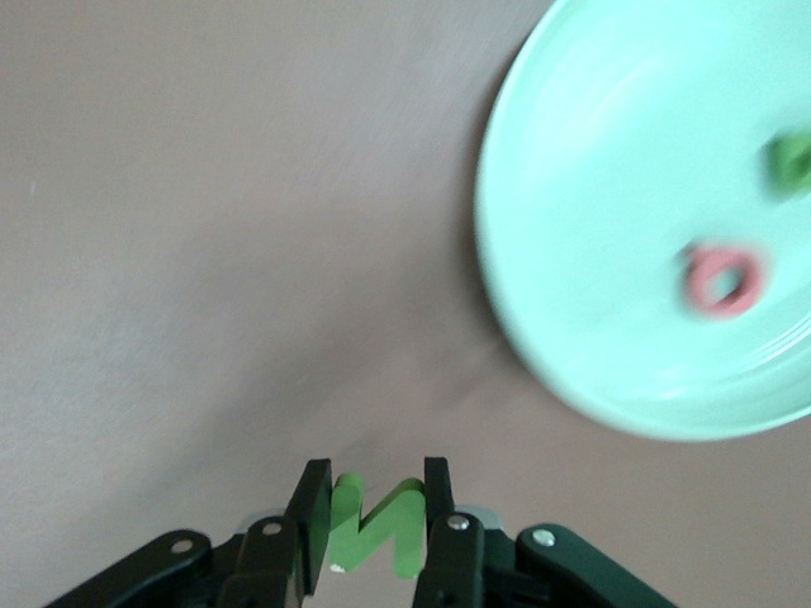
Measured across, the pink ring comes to 1.3 inches.
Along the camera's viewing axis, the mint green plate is 7.7 inches out.
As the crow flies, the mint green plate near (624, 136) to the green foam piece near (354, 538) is 7.1 inches.
